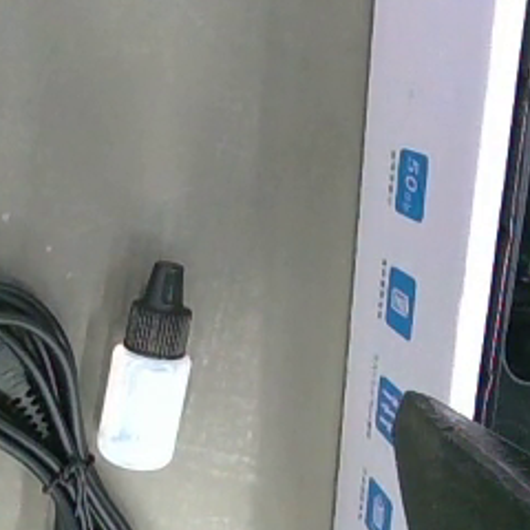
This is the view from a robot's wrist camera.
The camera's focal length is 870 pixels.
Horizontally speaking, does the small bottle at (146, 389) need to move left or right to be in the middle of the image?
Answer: Right.
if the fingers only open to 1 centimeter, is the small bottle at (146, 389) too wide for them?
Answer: Yes.
